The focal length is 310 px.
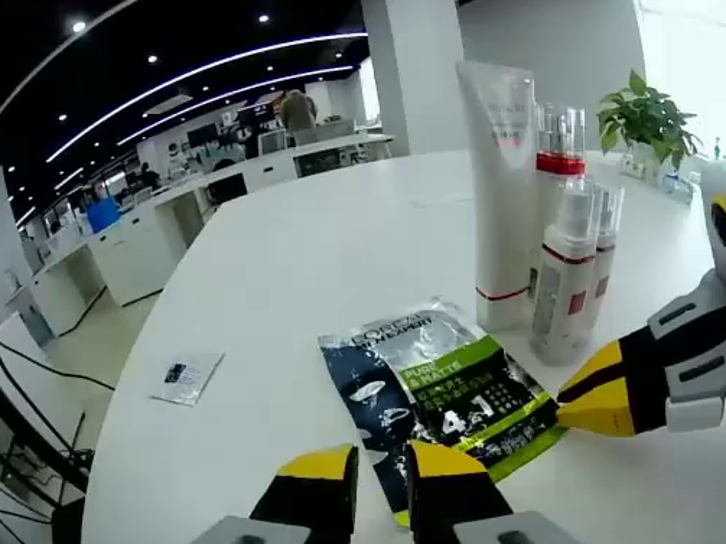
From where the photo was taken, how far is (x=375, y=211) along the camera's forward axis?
506 millimetres

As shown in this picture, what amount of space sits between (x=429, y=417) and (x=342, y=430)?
5.2cm

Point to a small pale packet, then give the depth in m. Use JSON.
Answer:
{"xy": [186, 373], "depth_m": 0.230}

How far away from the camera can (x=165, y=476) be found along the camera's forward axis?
138 millimetres

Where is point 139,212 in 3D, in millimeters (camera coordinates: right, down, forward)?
(-1733, -512, 1876)

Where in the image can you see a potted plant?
(648, 120)

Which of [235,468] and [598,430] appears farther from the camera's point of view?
[235,468]

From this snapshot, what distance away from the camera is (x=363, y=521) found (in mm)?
112

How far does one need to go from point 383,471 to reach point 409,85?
2689 millimetres

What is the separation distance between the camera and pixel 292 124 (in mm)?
3177

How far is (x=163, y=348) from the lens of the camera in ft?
0.88

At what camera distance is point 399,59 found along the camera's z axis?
6.826 feet

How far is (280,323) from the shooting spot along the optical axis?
0.27 m

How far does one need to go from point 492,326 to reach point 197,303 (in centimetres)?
33.0

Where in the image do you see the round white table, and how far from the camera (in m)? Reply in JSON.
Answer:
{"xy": [276, 274], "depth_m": 0.361}

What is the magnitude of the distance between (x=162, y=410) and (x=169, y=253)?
2344mm

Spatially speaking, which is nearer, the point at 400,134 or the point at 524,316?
the point at 524,316

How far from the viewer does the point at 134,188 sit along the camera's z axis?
370.1cm

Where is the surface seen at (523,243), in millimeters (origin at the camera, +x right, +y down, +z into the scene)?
(104, -21, 180)

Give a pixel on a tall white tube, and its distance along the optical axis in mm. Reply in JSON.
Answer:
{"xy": [500, 201], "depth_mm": 168}

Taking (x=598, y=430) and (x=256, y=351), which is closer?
(x=598, y=430)
